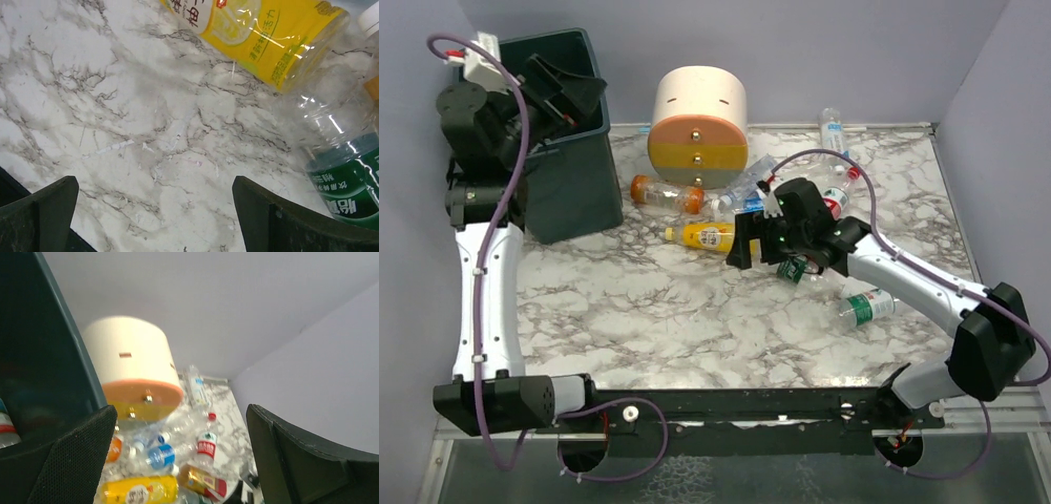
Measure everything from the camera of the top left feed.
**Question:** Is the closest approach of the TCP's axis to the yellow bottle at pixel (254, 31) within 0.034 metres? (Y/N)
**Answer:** N.

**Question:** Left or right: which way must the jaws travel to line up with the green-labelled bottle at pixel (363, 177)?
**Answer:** right

